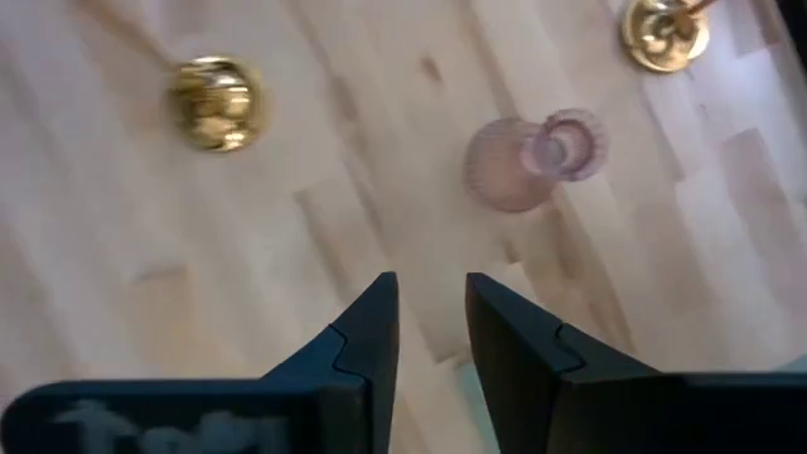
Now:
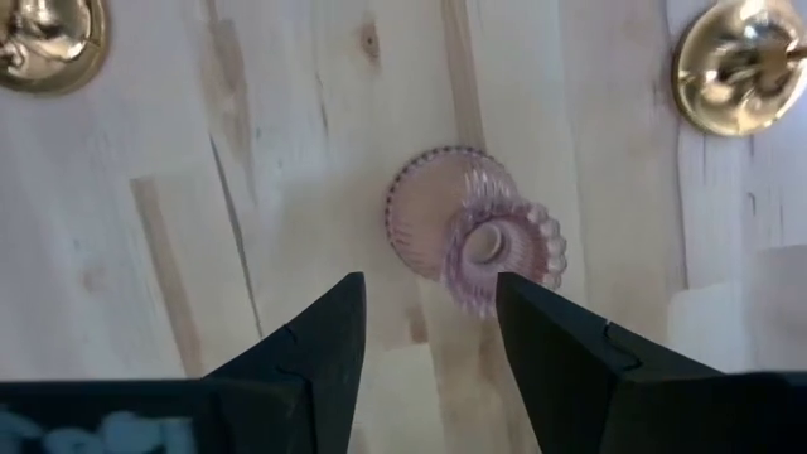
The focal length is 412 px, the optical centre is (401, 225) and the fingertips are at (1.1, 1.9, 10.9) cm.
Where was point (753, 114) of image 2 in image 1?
[683, 51]
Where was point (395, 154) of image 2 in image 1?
[463, 135]
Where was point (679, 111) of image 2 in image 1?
[636, 65]
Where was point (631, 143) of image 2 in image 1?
[612, 92]
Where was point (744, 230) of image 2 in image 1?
[703, 129]
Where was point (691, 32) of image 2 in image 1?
[626, 15]
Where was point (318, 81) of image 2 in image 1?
[404, 99]
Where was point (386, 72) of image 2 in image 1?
[445, 84]
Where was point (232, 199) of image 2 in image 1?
[364, 188]
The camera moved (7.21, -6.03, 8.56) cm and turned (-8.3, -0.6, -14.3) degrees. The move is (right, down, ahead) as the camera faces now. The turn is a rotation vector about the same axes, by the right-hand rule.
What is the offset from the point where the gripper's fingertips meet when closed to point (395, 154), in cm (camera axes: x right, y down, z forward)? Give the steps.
Match in image 1: (463, 135)
Lens distortion: small
With the camera's turn undone = (463, 135) rotated by (8.3, 0.6, 14.3) degrees = (499, 90)
Disparity in x = 499 - 395 = 104 px
Pixels from centre = 499 - 401 = 98 px
Depth = (focal length * move right - pixels from centre * move ahead) / disparity = (412 * 7.21 - 98 * 8.56) / 104 = (2970.52 - 838.88) / 104 = 2131.64 / 104 = 20.5 cm
Right of the camera = (x - centre x) * depth / focal length = (395 - 401) * 20.5 / 412 = -0.3 cm
Down from the camera = (y - centre y) * depth / focal length = (154 - 225) * 20.5 / 412 = -3.5 cm
Offset = (right, down, depth) - fingertips = (-0.3, -3.5, 20.5) - (1.1, 1.9, 10.9) = (-1.4, -5.4, 9.6) cm
Between the fingers? no
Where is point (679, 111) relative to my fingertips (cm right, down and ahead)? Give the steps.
Match in image 1: (636, 65)
Lens distortion: small
With the camera's turn undone = (636, 65) rotated by (8.3, 0.6, 14.3) degrees = (698, 61)
Disparity in y = 61 - 111 = -50 px
Pixels from centre = 61 - 225 = -164 px
Depth = (focal length * move down - pixels from centre * move ahead) / disparity = (412 * (-6.03) - (-164) * 8.56) / (-50) = (-2484.36 - (-1403.84)) / (-50) = -1080.52 / (-50) = 21.6 cm
Right of the camera = (x - centre x) * depth / focal length = (679 - 401) * 21.6 / 412 = 14.6 cm
Down from the camera = (y - centre y) * depth / focal length = (111 - 225) * 21.6 / 412 = -6.0 cm
Offset = (right, down, depth) - fingertips = (14.6, -6.0, 21.6) - (1.1, 1.9, 10.9) = (13.5, -7.9, 10.7) cm
Between the fingers? no
